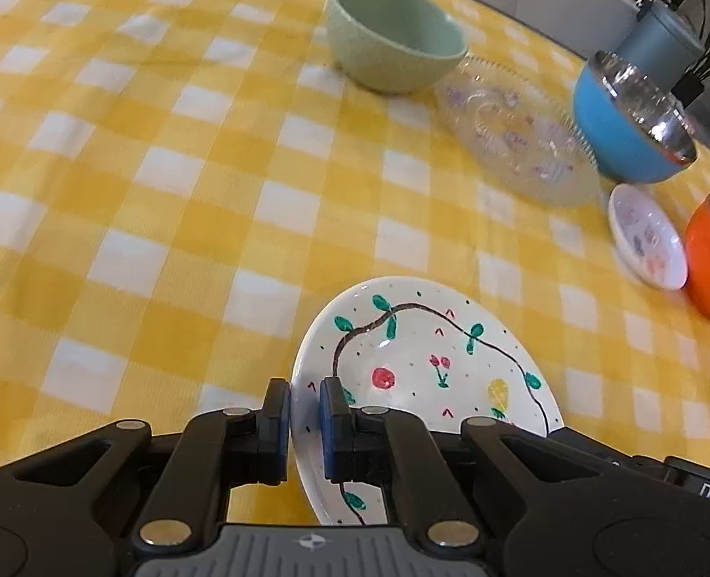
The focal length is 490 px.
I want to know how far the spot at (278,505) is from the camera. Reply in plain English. Roughly 17.5 cm.
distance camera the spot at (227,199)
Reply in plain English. Depth: 23.2 cm.
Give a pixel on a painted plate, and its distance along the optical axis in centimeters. (424,367), 19.7 cm
